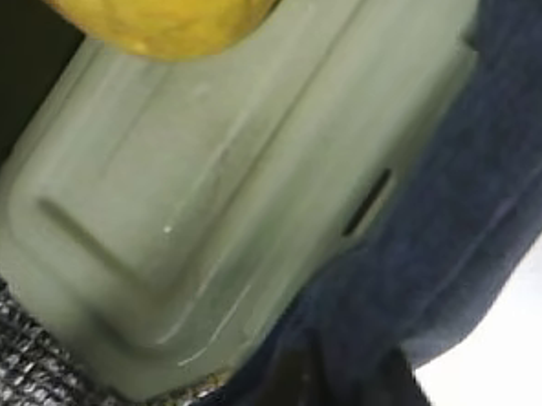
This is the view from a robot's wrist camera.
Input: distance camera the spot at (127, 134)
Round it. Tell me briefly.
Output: Depth: 21cm.
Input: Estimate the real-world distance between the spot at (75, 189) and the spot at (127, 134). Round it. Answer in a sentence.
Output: I'd say 2cm.
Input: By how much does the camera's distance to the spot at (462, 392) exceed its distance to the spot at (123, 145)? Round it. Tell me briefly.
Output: Around 3cm deeper.
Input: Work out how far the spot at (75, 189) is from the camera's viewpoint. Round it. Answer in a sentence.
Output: The spot at (75, 189) sits about 21cm away.
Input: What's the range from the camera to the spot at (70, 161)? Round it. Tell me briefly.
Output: Roughly 21cm from the viewpoint.
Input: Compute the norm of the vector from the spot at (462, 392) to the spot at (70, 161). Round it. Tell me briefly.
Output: Estimated: 12cm.
